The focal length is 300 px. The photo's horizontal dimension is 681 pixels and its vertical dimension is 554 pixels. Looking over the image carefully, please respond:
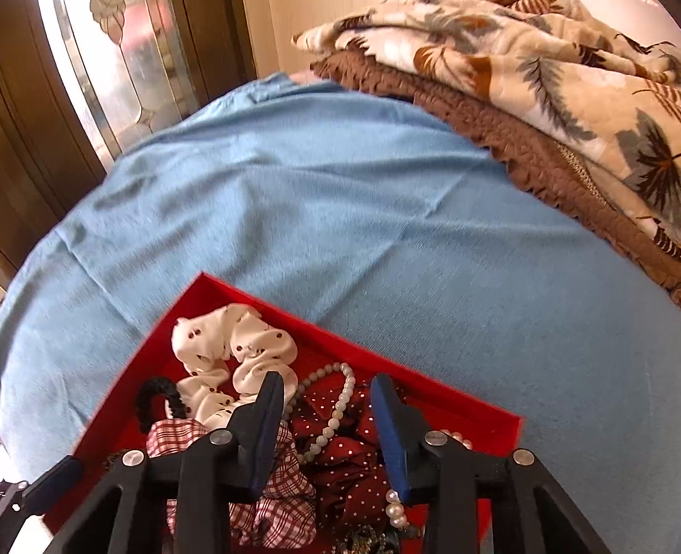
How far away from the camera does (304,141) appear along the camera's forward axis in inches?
14.55

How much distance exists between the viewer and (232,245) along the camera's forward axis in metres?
0.255

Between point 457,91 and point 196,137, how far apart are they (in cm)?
40.3

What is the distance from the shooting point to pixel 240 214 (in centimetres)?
27.3

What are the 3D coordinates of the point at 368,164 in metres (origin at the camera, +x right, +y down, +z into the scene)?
(0.032, -0.128, 0.322)

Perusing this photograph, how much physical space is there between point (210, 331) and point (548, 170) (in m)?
0.414

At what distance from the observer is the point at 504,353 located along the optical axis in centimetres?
19.9

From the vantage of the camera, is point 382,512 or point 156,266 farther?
point 156,266

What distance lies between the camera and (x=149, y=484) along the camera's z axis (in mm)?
51

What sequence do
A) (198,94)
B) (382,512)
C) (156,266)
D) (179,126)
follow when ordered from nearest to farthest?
(382,512), (156,266), (179,126), (198,94)

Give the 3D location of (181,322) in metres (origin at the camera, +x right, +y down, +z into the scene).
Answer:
(-0.096, 0.026, 0.161)

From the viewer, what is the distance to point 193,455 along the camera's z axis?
0.060m

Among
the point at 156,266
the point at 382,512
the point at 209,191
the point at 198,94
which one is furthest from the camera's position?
the point at 198,94

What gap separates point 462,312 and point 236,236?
205 mm

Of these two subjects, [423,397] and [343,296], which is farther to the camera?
[343,296]

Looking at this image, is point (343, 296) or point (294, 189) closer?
point (343, 296)

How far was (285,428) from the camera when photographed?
0.134 meters

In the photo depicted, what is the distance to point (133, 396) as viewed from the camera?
0.501ft

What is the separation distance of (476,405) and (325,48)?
66.4cm

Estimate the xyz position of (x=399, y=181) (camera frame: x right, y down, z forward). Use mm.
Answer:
(65, -105, 314)

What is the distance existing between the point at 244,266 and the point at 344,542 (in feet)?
0.709

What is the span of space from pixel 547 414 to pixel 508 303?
9.9cm

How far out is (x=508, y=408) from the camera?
0.174 meters
